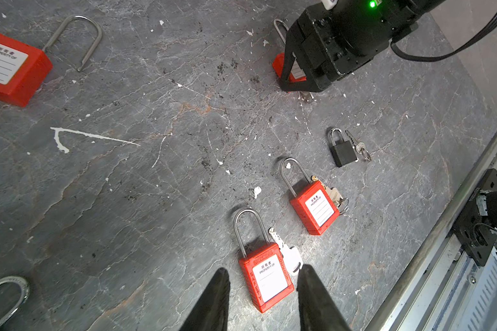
In the gripper's forward direction, the gap from the tips to the steel shackle at x=244, y=210 measures 11.6 cm.
The fingertips would draw even with the small black padlock at x=343, y=151 after a forward move of 20.3 cm.
To be in line with the small black padlock at x=343, y=151, the fingertips should slide 11.0 cm to the right.
From the end effector fingertips to the red padlock at x=268, y=278 it is 12.3 cm.
In the left-right direction, the steel shackle at x=244, y=210 is displaced from the claw by 1.8 cm to the left.
